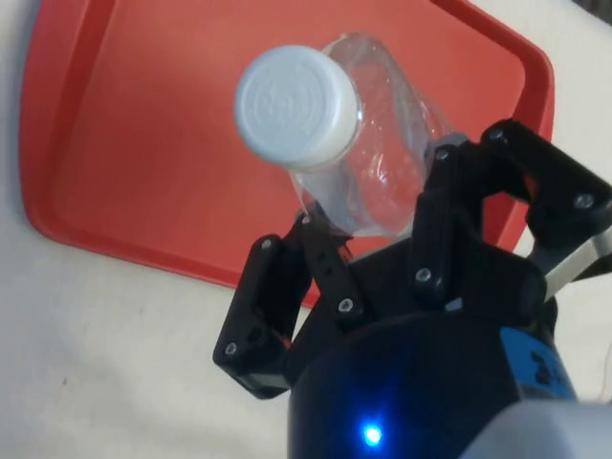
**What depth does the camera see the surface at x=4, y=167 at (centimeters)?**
~35.8 centimeters

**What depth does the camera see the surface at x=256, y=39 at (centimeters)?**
~40.1 centimeters

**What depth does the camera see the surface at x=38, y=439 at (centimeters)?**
~40.5 centimeters

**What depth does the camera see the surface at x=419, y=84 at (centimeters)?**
~45.9 centimeters

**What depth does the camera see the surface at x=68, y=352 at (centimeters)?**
~40.0 centimeters

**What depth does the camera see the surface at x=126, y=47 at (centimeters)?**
~37.0 centimeters

